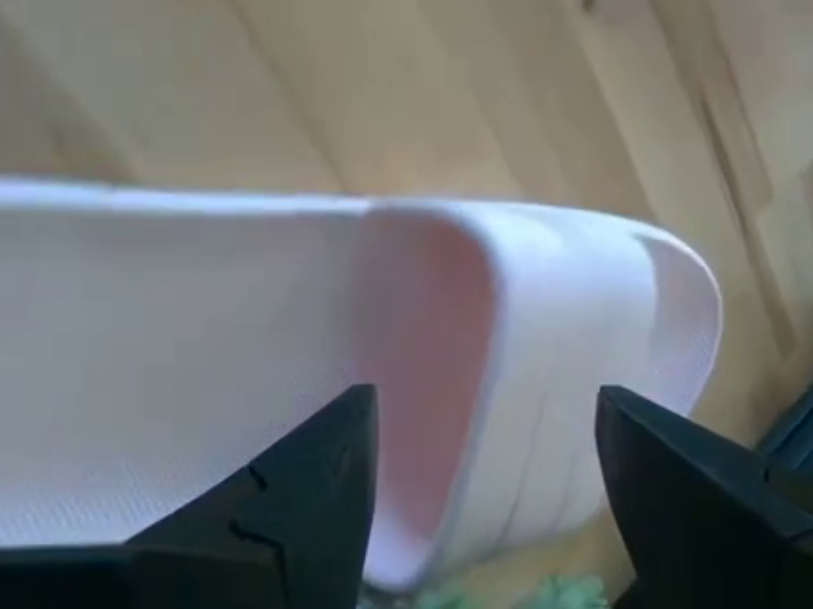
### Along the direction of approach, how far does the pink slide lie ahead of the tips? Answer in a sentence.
Moving straight along its axis, the tool tip reaches the level of the pink slide after 45 millimeters.

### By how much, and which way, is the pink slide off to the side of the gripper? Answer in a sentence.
For the fingers to line up with the pink slide, the hand should shift 96 millimeters to the left.

